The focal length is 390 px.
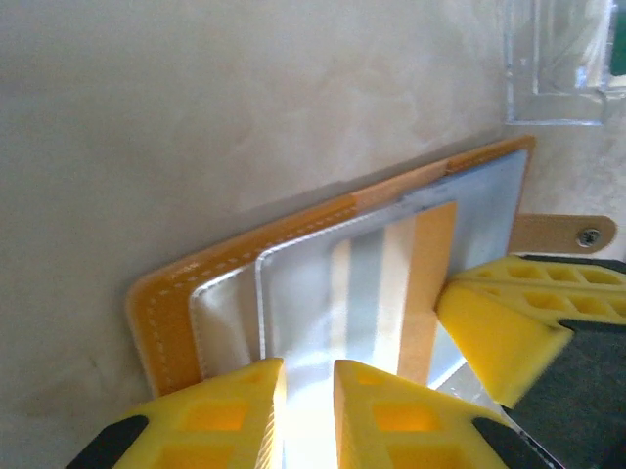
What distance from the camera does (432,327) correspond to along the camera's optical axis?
0.142 meters

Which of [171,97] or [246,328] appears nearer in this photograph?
[171,97]

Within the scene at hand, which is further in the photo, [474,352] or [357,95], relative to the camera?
[474,352]

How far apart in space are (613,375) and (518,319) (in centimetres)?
2.7

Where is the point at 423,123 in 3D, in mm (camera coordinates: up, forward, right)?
(34, 114, 35)

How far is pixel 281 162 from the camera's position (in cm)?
8.4

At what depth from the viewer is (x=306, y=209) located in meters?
0.092

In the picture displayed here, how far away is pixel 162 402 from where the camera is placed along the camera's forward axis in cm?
6.9

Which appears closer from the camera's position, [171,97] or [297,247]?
[171,97]

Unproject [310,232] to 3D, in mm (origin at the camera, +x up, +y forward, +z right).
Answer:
(1, 90, 1)

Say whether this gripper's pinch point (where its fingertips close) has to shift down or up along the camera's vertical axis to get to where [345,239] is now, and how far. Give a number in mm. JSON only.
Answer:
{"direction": "up", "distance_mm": 34}

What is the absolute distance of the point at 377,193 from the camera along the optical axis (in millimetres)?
104

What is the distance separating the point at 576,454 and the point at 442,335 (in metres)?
0.053

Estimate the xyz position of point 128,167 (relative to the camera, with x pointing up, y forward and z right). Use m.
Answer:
(0.012, 0.063, -0.029)

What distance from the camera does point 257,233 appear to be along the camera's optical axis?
82mm

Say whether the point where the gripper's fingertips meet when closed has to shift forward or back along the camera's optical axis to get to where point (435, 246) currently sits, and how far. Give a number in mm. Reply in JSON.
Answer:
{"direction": "forward", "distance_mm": 32}

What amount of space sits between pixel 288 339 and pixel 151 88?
0.063 m

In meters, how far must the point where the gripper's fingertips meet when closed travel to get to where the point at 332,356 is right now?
0.016

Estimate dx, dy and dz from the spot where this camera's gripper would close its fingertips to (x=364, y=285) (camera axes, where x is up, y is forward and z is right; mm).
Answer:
(21, 15, 15)

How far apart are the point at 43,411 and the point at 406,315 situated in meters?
0.100

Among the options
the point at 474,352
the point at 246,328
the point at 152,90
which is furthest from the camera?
the point at 474,352

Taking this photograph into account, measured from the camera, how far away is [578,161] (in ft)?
0.769

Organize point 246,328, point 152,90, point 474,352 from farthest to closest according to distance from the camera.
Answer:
point 474,352 > point 246,328 > point 152,90

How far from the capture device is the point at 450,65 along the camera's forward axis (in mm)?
114

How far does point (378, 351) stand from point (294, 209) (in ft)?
0.197

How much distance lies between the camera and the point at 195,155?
0.230 feet
